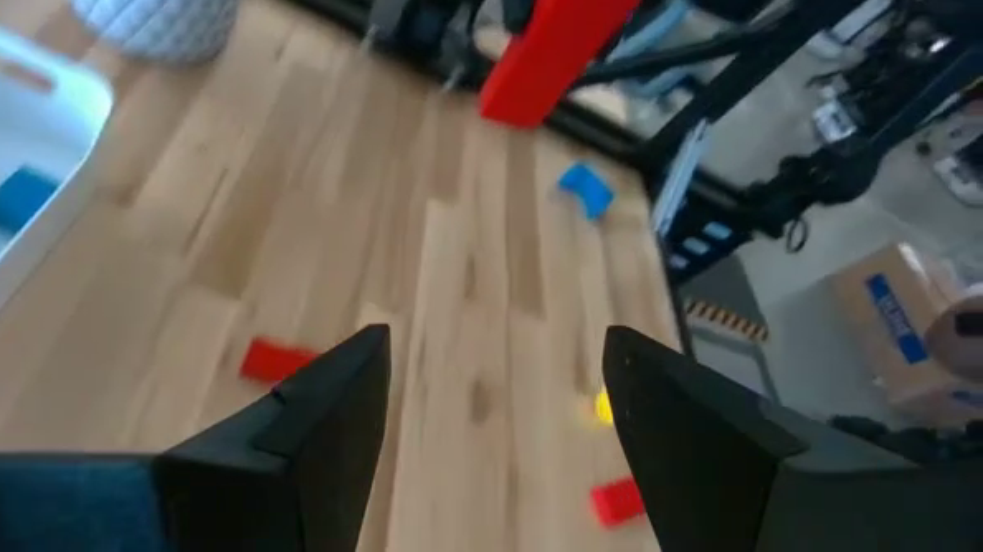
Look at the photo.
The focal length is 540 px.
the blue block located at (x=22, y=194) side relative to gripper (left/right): left
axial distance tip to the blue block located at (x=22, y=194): 22 centimeters
